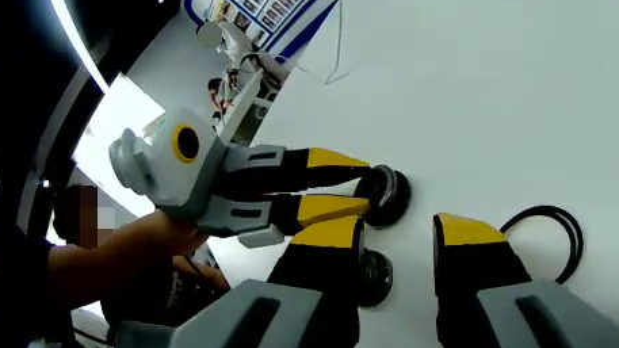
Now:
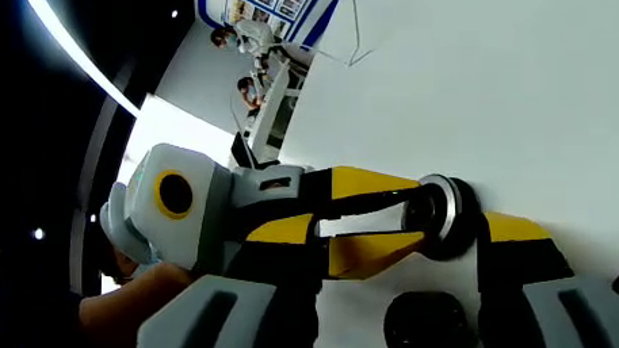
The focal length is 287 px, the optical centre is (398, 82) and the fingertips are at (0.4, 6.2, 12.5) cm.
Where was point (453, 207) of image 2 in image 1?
[390, 188]
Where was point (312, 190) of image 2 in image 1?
[293, 167]
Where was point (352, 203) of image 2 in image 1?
[321, 173]
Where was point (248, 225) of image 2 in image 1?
[237, 190]
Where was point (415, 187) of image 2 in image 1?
[366, 167]
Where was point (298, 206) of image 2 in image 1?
[281, 172]
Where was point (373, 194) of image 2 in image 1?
[336, 166]
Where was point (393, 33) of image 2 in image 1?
[368, 62]
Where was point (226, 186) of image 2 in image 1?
[221, 154]
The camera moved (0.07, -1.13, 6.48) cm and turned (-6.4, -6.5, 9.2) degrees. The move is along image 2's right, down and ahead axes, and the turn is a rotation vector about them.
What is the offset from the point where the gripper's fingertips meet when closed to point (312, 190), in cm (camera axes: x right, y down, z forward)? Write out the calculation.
Same point in image 1: (293, 167)
Lens distortion: small
Without the rotation = (293, 167) rotated by (6.4, 6.5, -9.2) degrees = (342, 143)
Disparity in y = 143 − 190 = -47 px
Pixels from centre = 143 − 82 = 61 px
Depth = (focal length × move down − pixels from centre × move ahead) / disparity = (287 × (-1.13) − 61 × 6.48) / (-47) = (-324.31 − 395.28) / (-47) = -719.59 / (-47) = 15.3 cm
Right of the camera ≈ -5.0 cm
Down from the camera ≈ 6.3 cm
From the fingertips = (right, down, depth) − fingertips = (-5.0, 6.3, 15.3) − (0.4, 6.2, 12.5) = (-5.4, 0.1, 2.8) cm
Between the fingers? no
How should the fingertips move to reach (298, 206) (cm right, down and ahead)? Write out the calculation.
Same point in image 1: (281, 172)
Lens distortion: significant, but it mostly cancels in the depth
Without the rotation = (281, 172) rotated by (6.4, 6.5, -9.2) degrees = (332, 149)
Disparity in y = 149 − 206 = -57 px
Pixels from centre = 149 − 82 = 67 px
Depth = (focal length × move down − pixels from centre × move ahead) / disparity = (287 × (-1.13) − 67 × 6.48) / (-57) = (-324.31 − 434.16) / (-57) = -758.47 / (-57) = 13.3 cm
Right of the camera ≈ -5.2 cm
Down from the camera ≈ 6.5 cm
From the fingertips = (right, down, depth) − fingertips = (-5.2, 6.5, 13.3) − (0.4, 6.2, 12.5) = (-5.6, 0.3, 0.8) cm
Between the fingers? no
